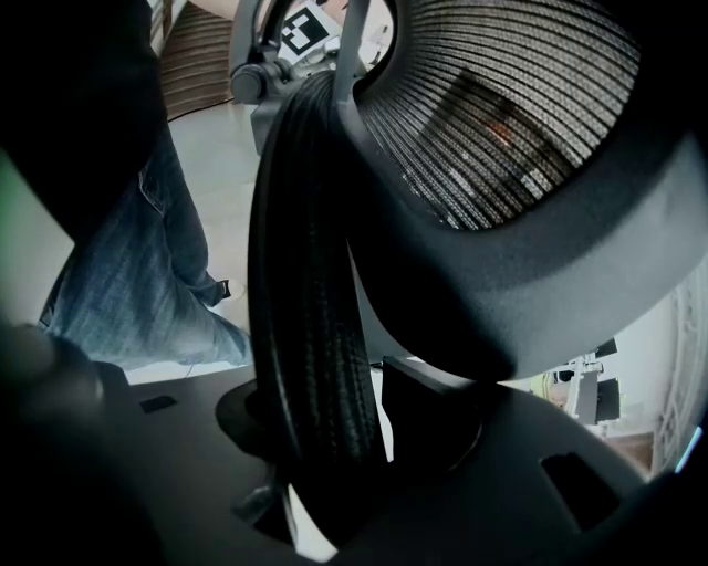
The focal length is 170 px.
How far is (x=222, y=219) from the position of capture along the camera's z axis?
0.983 meters

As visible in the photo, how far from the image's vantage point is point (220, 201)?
2.968 ft

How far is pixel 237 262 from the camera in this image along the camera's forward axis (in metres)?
0.950

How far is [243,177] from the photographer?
86.5 centimetres
